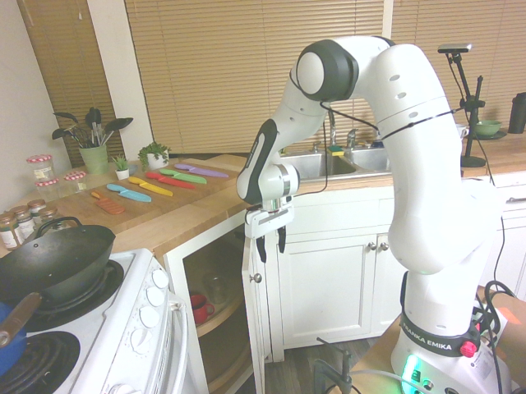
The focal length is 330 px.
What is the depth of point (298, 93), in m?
0.686
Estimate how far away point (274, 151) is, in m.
0.780
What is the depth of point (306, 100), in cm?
68.7
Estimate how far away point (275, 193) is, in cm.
88.8
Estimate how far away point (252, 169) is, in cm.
82.7
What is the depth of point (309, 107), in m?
0.696
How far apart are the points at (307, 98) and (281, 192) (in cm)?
29.1
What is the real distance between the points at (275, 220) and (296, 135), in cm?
36.9
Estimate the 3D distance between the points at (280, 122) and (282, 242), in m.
0.479
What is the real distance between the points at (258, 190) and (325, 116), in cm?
25.5
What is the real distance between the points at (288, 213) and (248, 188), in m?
0.277
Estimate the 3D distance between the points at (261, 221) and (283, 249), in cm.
15.9
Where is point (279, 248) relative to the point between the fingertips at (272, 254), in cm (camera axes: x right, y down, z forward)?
2.6, -1.8, 2.6
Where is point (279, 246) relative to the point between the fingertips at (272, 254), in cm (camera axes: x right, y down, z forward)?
2.6, -2.4, 2.4
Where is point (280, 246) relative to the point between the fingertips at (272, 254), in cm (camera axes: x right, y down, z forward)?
2.9, -2.4, 2.1
